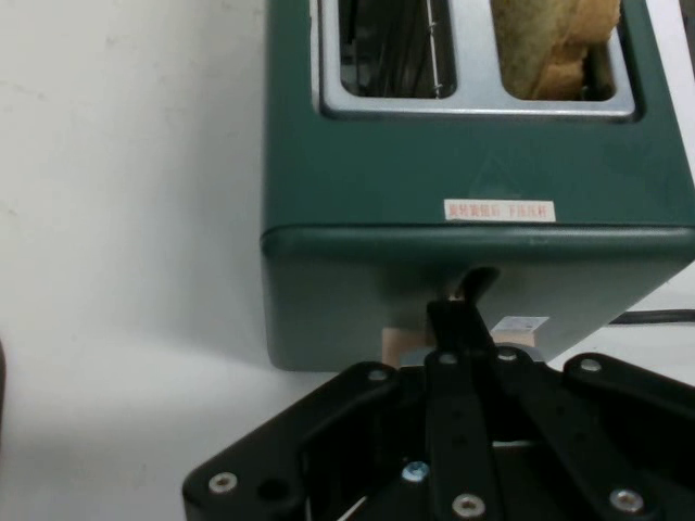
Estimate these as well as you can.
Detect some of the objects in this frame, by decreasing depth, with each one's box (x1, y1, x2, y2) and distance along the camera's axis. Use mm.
- bread slice: [492, 0, 620, 100]; 208 mm
- green toaster: [261, 0, 695, 371]; 179 mm

